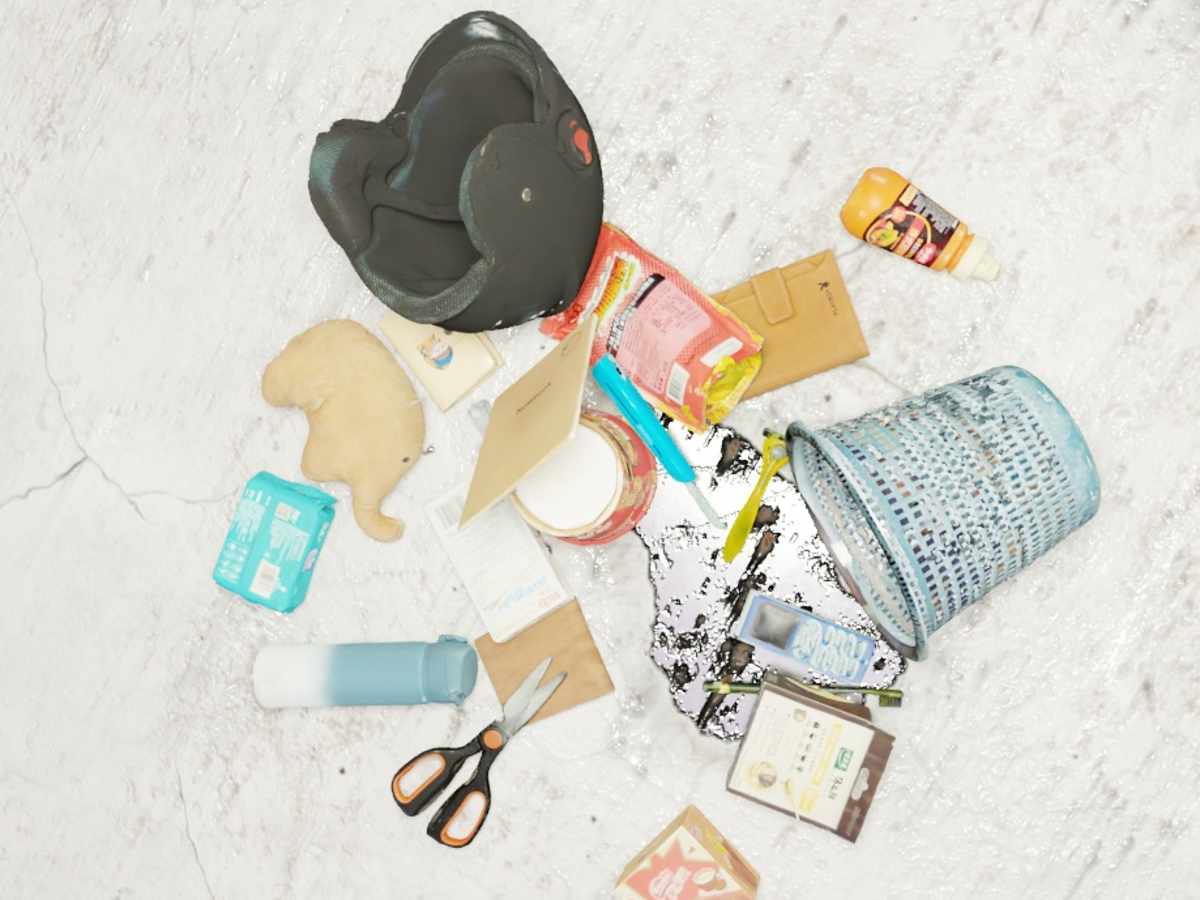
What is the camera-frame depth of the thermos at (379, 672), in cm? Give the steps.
Edges: (251, 674), (479, 670)
Physical size across the view ≈ 22.6 cm
Apparent size = √((479 − 251)² + (674 − 670)²) = 228 px
Focal length ≈ 1200 px
Depth = focal length × physical size ÷ apparent size = 1200 × 22.6 ÷ 228 = 118.9 cm
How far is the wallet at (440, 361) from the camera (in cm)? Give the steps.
Edges: (388, 311), (459, 401)
Physical size across the view ≈ 11.4 cm
Apparent size = √((459 − 388)² + (401 − 311)²) = 115 px
Depth = focal length × physical size ÷ apparent size = 1200 × 11.4 ÷ 115 = 119.0 cm
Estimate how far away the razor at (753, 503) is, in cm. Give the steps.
Edges: (778, 433), (731, 562)
Physical size across the view ≈ 12.9 cm
Apparent size = √((778 − 731)² + (562 − 433)²) = 137 px
Depth = focal length × physical size ÷ apparent size = 1200 × 12.9 ÷ 137 = 113.0 cm
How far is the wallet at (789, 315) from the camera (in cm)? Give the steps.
Edges: (741, 398), (868, 353)
Physical size across the view ≈ 12.5 cm
Apparent size = √((868 − 741)² + (398 − 353)²) = 135 px
Depth = focal length × physical size ÷ apparent size = 1200 × 12.5 ÷ 135 = 111.1 cm
